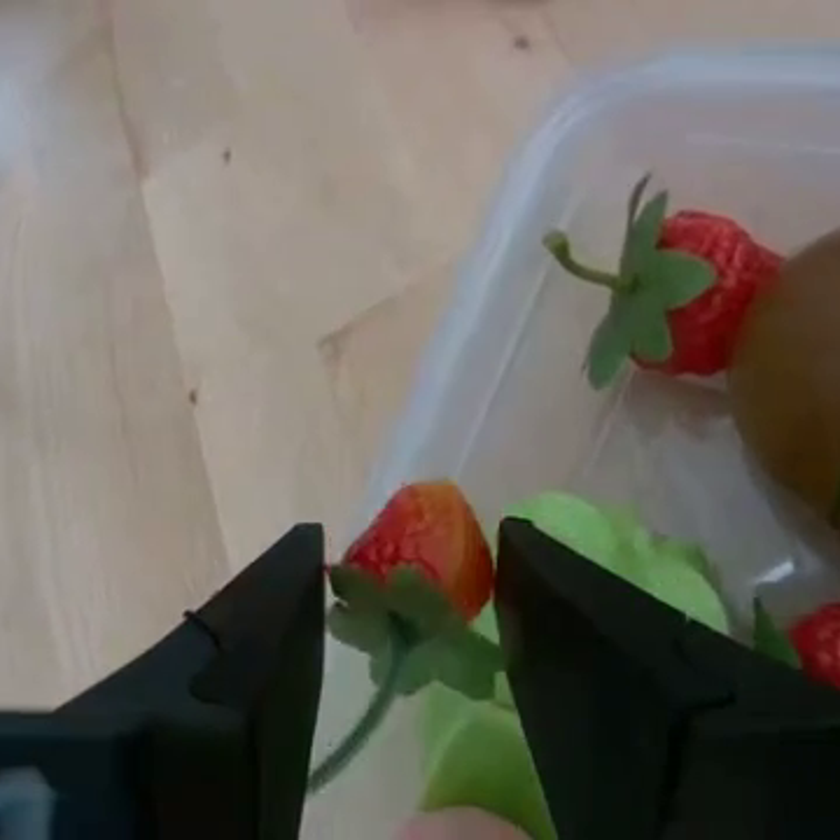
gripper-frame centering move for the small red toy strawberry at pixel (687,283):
right: 2.1 in / up: 1.2 in
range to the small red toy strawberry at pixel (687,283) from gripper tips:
2.9 in
